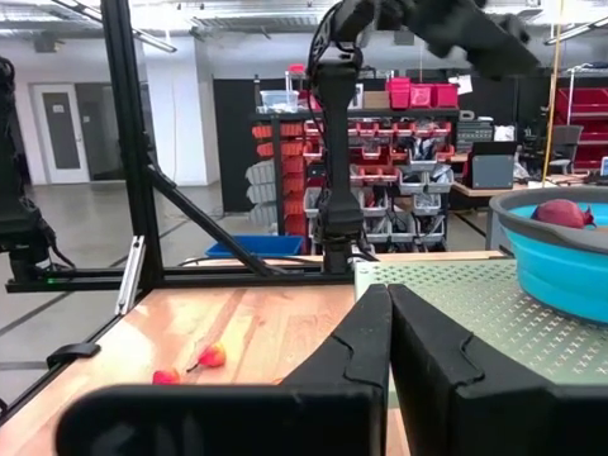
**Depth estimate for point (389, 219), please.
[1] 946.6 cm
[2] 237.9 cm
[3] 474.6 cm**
[2] 237.9 cm

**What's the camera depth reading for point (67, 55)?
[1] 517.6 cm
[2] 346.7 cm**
[1] 517.6 cm

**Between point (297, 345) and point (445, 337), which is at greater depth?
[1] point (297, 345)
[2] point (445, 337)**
[1] point (297, 345)

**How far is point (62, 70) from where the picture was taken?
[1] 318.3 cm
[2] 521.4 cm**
[2] 521.4 cm

